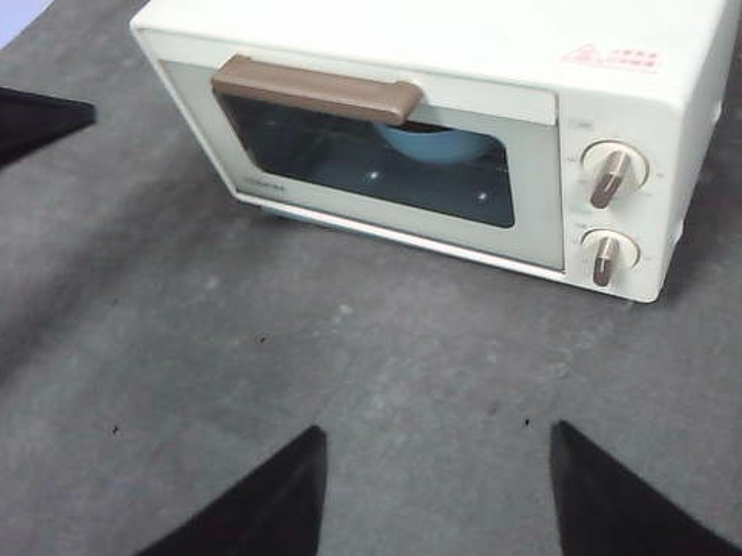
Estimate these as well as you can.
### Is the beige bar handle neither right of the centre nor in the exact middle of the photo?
yes

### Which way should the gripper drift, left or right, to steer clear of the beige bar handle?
right

